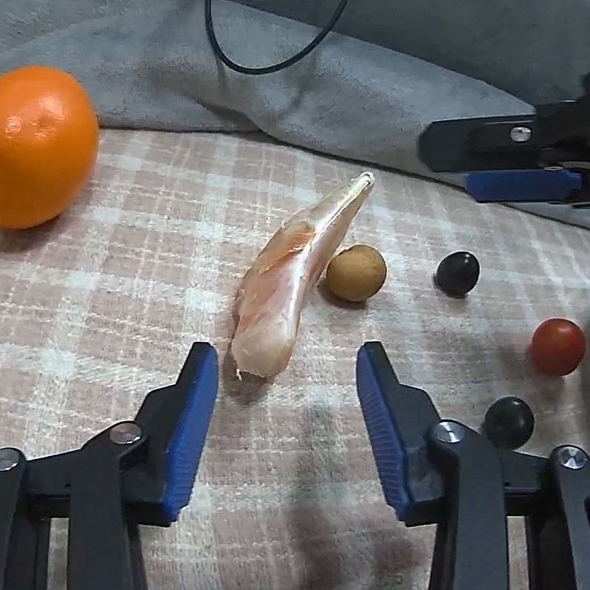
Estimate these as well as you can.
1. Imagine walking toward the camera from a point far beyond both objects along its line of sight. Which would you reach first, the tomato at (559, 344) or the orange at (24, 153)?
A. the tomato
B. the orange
A
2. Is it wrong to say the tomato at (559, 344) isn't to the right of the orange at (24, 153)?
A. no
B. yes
B
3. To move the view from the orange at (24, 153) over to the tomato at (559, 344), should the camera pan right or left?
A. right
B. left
A
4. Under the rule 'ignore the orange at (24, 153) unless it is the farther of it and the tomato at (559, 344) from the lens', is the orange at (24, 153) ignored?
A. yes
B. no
A
